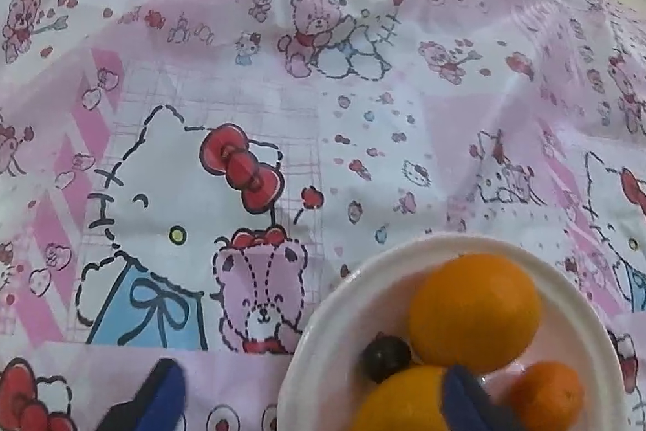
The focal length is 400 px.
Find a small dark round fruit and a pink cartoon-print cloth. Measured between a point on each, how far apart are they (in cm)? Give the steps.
Small dark round fruit: pixel (386, 354), depth ~ 17.8 cm
Pink cartoon-print cloth: pixel (145, 129), depth ~ 19.8 cm
Gap across the image ~ 17.1 cm
Depth gap = 19.8 - 17.8 = 2.0 cm
Distance = sqrt(gap across the image**2 + depth gap**2) = sqrt(17.1**2 + 2.0**2) = 17.2 cm
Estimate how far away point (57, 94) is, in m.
0.180
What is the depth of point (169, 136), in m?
0.199
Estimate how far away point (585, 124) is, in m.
0.281
